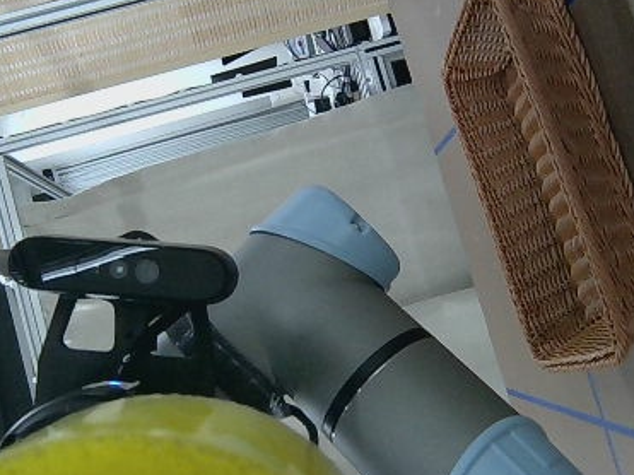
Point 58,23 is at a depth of 1261mm.
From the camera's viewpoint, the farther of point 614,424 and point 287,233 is point 614,424.
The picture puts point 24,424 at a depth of 293mm.
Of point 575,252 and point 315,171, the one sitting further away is point 315,171.
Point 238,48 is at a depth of 1788mm.
